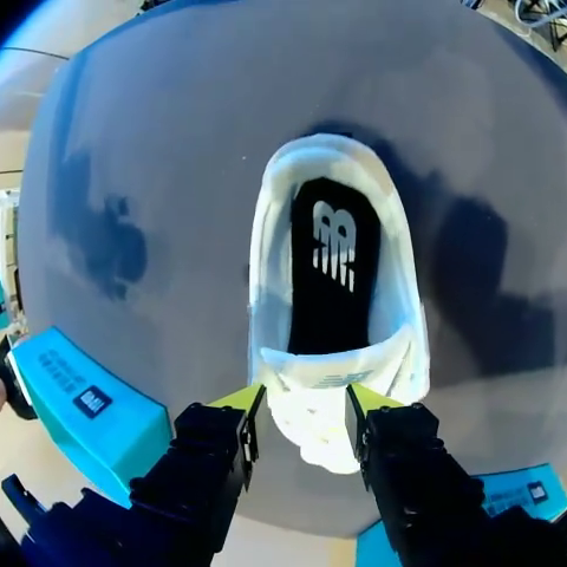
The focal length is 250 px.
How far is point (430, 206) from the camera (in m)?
0.183
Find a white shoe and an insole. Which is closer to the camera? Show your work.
White shoe: at (337, 319), depth: about 17.4 cm
Insole: at (334, 219), depth: about 15.4 cm
Compare the depths: 15.4 < 17.4
Closer: insole
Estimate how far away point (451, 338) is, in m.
0.209
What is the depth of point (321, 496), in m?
0.304
